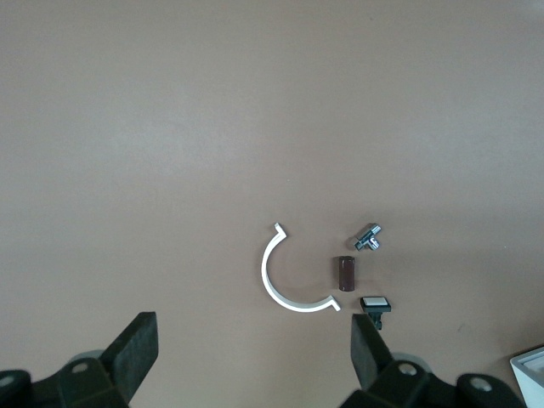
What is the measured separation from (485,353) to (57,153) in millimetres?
914

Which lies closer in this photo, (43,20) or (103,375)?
(103,375)

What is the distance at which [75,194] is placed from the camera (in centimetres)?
62.9

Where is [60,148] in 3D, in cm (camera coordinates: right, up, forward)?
(-40.6, 11.3, 62.0)

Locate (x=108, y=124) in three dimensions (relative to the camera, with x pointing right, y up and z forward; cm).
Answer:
(-31.1, 15.6, 61.3)

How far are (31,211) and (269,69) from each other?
0.532 m

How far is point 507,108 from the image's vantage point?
0.591 metres

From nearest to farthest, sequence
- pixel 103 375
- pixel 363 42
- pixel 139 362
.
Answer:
pixel 103 375 → pixel 139 362 → pixel 363 42

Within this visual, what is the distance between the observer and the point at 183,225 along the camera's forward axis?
2.067ft

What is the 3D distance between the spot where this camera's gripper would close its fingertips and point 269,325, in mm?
511

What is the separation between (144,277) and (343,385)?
0.450 meters

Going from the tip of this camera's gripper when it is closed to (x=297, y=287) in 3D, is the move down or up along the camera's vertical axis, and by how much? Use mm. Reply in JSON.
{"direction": "down", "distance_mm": 92}

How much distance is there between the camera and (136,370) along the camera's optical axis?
131mm

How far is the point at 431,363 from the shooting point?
646 mm

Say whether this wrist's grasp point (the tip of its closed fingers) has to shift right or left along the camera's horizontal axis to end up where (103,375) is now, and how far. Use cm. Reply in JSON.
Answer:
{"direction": "left", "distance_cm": 4.8}

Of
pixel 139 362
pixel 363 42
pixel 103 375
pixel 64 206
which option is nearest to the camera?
pixel 103 375

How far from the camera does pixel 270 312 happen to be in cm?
64.4

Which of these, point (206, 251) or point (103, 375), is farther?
point (206, 251)

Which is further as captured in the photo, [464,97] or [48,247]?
[48,247]

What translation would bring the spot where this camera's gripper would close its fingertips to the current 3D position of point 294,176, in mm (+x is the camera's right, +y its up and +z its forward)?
(47, 120, 450)

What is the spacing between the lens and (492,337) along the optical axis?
63.7 cm

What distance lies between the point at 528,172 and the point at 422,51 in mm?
296

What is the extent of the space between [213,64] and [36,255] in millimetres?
508

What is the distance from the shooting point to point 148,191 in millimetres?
625

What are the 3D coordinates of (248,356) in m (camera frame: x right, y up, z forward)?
(-0.052, -0.297, 0.655)

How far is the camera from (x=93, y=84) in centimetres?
60.5

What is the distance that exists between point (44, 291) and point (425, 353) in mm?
766
